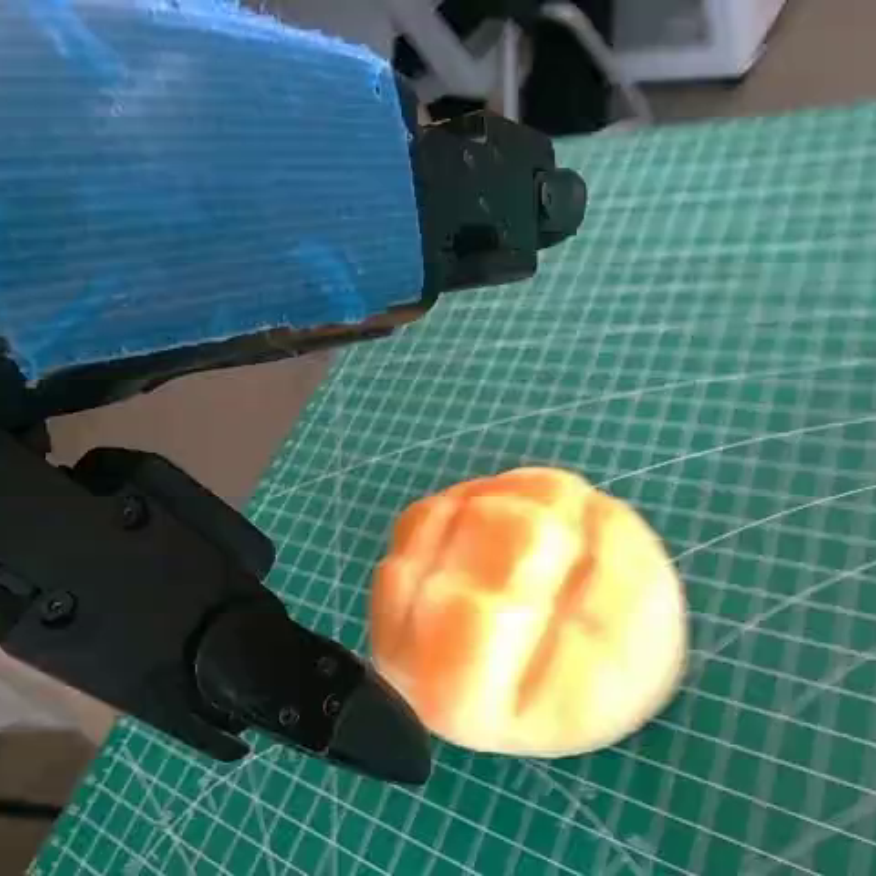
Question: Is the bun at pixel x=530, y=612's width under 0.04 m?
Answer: No

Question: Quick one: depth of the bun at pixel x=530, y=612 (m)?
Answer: Around 0.156 m.

